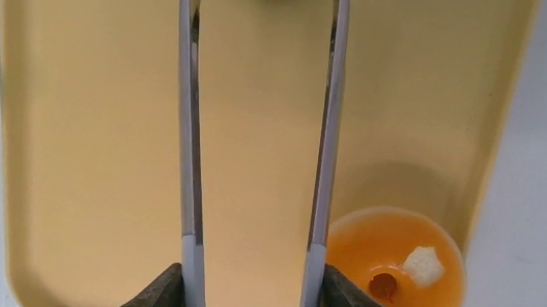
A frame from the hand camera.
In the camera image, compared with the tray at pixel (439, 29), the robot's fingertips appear lower.
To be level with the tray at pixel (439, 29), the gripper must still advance 9.8 cm.
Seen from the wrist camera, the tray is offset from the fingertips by 7.8 cm right.
